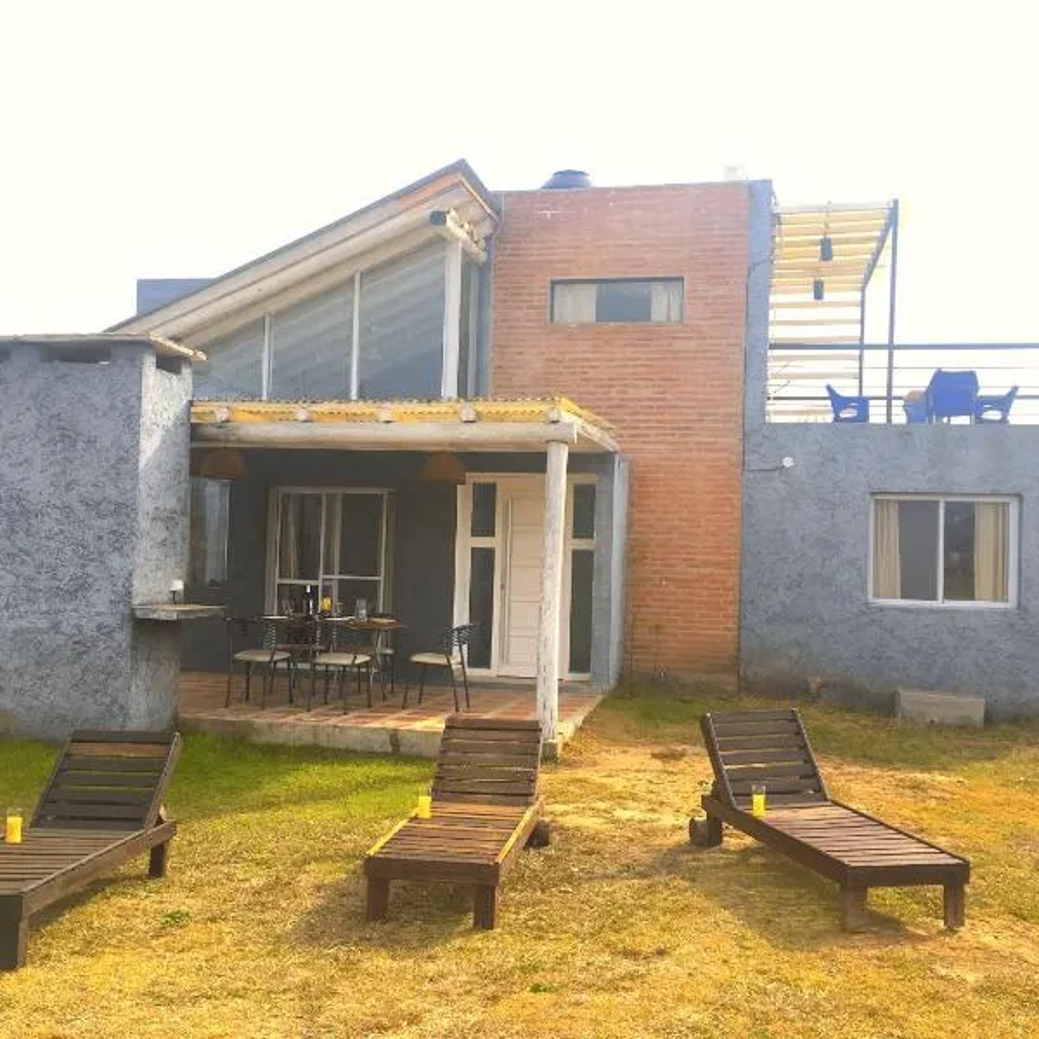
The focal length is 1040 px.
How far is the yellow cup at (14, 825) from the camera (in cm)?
558.6
